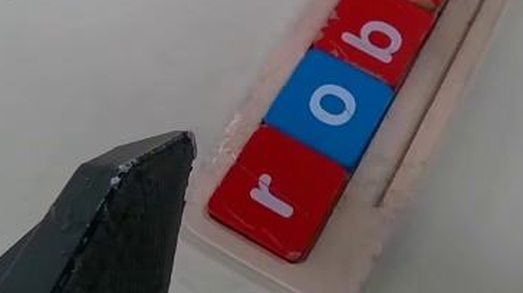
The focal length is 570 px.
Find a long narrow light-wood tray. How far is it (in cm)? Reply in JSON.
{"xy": [329, 280], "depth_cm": 16.3}
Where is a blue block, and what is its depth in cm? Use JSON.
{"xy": [332, 105], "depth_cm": 17.6}
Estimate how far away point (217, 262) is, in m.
0.165
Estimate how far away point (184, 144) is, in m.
0.098
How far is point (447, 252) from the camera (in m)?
0.170
